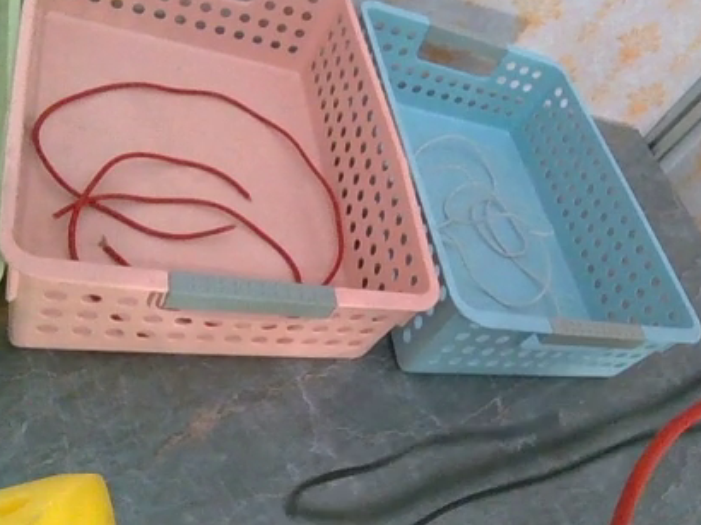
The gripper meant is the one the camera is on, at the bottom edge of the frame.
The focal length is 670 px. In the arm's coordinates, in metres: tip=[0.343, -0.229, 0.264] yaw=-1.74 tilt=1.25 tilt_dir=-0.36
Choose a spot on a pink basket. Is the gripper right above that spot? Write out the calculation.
Pink basket: pixel (248, 296)
Going straight down, the gripper lands: below the picture
Offset right in the picture ~ 0.003 m
Offset up in the picture ~ 0.154 m
Picture right, in the arm's axes = (cos(yaw), sin(yaw)) = (cos(-1.74), sin(-1.74)) = (-0.168, -0.986)
Picture up, in the arm's axes = (-sin(yaw), cos(yaw)) = (0.986, -0.168)
Move = offset right * picture right + offset up * picture up = 0.003 * (-0.168, -0.986) + 0.154 * (0.986, -0.168) = (0.151, -0.029) m
Goal = tip + move = (0.343, -0.229) + (0.151, -0.029) = (0.494, -0.258) m
Length of the move = sqrt(0.151**2 + (-0.029)**2) = 0.154 m
Lined up (within 0.02 m)? 0.154 >= 0.02, so no
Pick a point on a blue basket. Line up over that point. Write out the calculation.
Blue basket: pixel (619, 332)
Going straight down, the gripper lands: below the picture
Offset right in the picture ~ 0.229 m
Offset up in the picture ~ 0.211 m
Picture right, in the arm's axes = (cos(yaw), sin(yaw)) = (cos(-1.74), sin(-1.74)) = (-0.168, -0.986)
Picture up, in the arm's axes = (-sin(yaw), cos(yaw)) = (0.986, -0.168)
Move = offset right * picture right + offset up * picture up = 0.229 * (-0.168, -0.986) + 0.211 * (0.986, -0.168) = (0.170, -0.261) m
Goal = tip + move = (0.343, -0.229) + (0.170, -0.261) = (0.513, -0.490) m
Length of the move = sqrt(0.170**2 + (-0.261)**2) = 0.311 m
Lined up before the move (within 0.02 m)? 0.311 >= 0.02, so no
